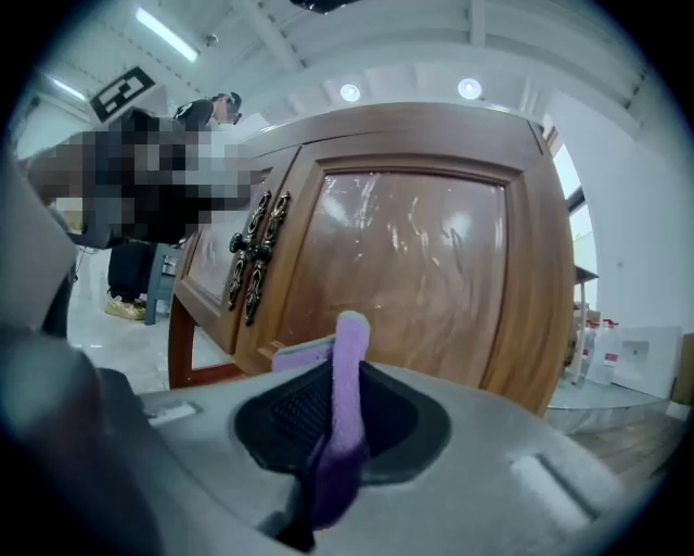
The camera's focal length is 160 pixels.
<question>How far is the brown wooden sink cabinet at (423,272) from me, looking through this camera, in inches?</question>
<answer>~4.3 in</answer>
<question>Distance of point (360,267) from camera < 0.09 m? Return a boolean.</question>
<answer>false</answer>
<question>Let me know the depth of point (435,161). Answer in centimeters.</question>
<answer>~11.3 cm</answer>
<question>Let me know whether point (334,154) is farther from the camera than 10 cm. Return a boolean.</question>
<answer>true</answer>
